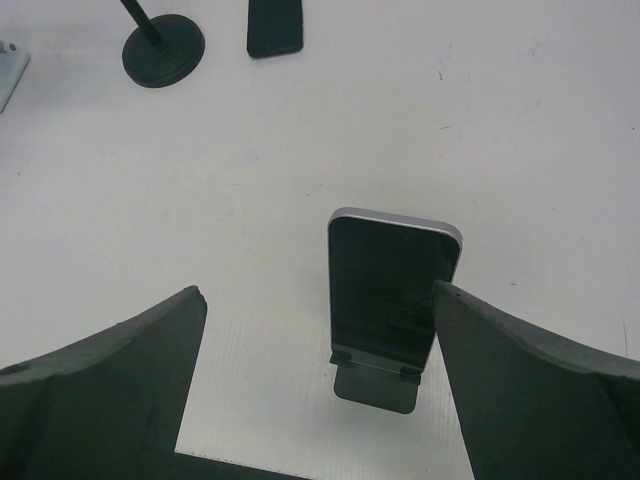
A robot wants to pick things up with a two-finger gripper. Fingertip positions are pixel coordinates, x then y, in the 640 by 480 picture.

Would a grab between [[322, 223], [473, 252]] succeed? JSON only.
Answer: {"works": true}

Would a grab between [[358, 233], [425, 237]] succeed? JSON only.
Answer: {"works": false, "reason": "too_narrow"}

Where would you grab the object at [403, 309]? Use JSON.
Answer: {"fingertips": [[320, 244], [467, 249]]}

